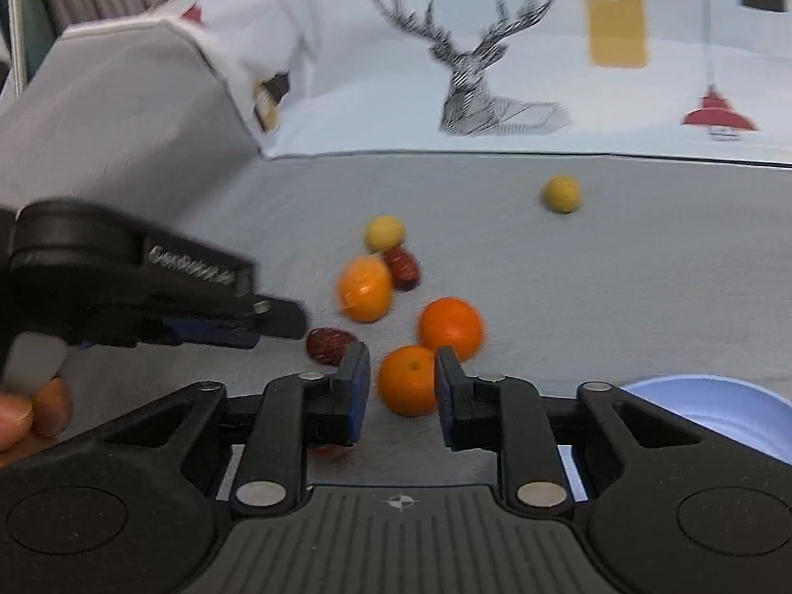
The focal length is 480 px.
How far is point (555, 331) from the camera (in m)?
0.272
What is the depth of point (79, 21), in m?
0.614
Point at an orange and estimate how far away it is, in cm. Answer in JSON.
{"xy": [408, 379], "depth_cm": 23.9}
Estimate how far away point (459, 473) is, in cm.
22.1
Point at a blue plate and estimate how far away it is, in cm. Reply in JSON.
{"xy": [745, 422], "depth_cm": 18.6}
